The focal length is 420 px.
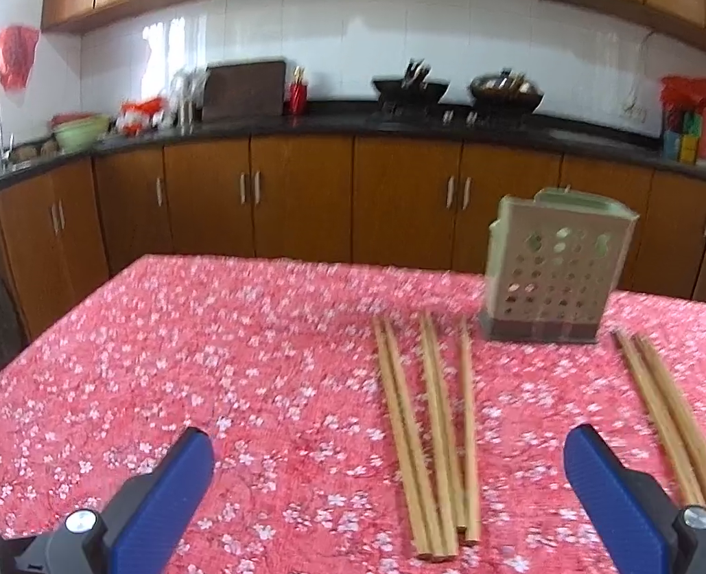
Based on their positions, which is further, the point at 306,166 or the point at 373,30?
the point at 373,30

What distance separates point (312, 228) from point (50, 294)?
1104 millimetres

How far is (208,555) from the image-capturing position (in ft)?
0.64

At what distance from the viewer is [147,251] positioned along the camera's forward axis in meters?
1.72

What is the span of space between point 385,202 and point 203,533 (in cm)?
141.7

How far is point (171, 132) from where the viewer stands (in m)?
1.67

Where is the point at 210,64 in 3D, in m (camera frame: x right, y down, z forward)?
(-0.764, -1.166, 1.903)

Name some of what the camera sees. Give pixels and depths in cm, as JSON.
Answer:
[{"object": "beige perforated utensil holder", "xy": [551, 279], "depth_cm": 37.4}, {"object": "red flowered cloth", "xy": [188, 388], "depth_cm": 33.6}]

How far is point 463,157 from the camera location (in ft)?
4.70

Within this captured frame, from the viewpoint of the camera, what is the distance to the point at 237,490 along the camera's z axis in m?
0.24

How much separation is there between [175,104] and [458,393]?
213.6 centimetres

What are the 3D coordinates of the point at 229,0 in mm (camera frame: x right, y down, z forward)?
(-671, -1486, 1755)

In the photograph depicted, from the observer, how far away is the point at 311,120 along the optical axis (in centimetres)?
160.0

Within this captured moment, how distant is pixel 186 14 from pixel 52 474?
2.34m

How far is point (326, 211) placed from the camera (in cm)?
157.3

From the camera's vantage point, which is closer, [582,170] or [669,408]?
[669,408]

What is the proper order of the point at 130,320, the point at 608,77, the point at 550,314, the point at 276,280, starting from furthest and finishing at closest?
1. the point at 608,77
2. the point at 276,280
3. the point at 130,320
4. the point at 550,314

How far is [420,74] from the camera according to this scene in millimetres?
1424
